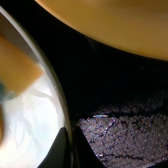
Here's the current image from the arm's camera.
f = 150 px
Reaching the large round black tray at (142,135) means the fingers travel 5 centimetres to the right, 0 centimetres up and 0 centimetres forward.
